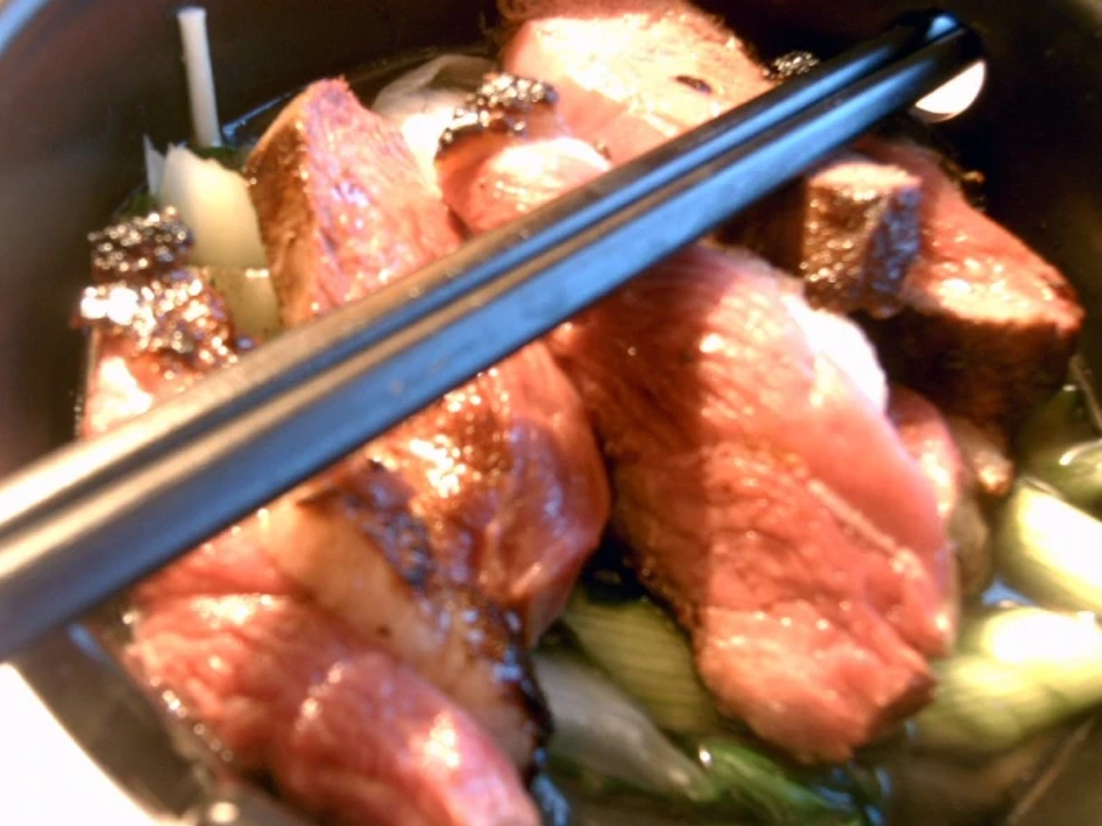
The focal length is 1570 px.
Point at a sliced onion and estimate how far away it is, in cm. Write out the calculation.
Location: (429, 100)
Edge pixels: (404, 135), (467, 56)
Apparent span = √((467 − 404)² + (135 − 56)²) = 101 px
Physical span ≈ 1.4 cm
Depth = focal length × physical span ÷ apparent span = 1570 × 1.4 ÷ 101 = 21.8 cm
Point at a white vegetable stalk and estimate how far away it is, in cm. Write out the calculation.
Location: (199, 78)
Edge pixels: (191, 7), (209, 145)
Apparent span = √((209 − 191)² + (145 − 7)²) = 139 px
Physical span ≈ 1.8 cm
Depth = focal length × physical span ÷ apparent span = 1570 × 1.8 ÷ 139 = 20.3 cm
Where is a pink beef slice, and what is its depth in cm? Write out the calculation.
Location: (744, 478)
Edge pixels: (503, 133), (902, 715)
Apparent span = √((902 − 503)² + (715 − 133)²) = 706 px
Physical span ≈ 7.6 cm
Depth = focal length × physical span ÷ apparent span = 1570 × 7.6 ÷ 706 = 16.9 cm
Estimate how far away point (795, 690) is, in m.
0.162
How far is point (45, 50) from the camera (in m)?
0.177
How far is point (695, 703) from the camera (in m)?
0.168
